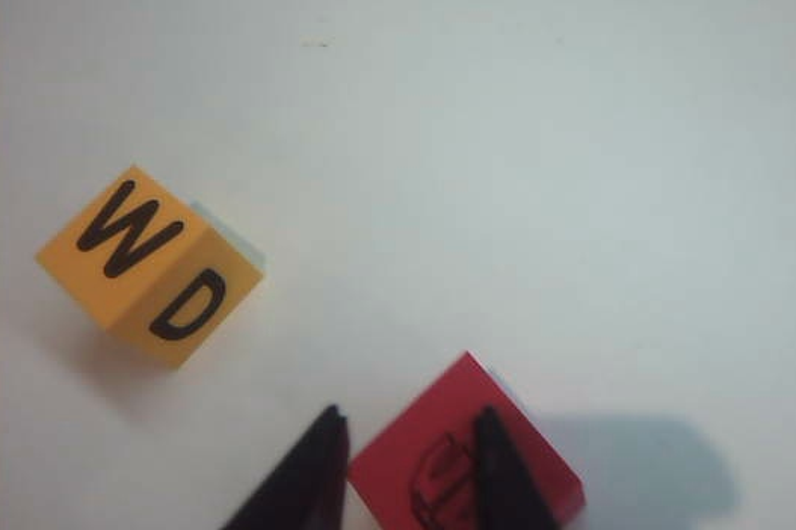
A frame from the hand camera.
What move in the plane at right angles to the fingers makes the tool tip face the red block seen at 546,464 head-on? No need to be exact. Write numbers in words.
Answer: right by three centimetres, then down by nine centimetres
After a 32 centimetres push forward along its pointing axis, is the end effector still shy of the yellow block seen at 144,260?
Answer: no
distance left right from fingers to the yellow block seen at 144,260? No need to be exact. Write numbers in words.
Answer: left by twelve centimetres
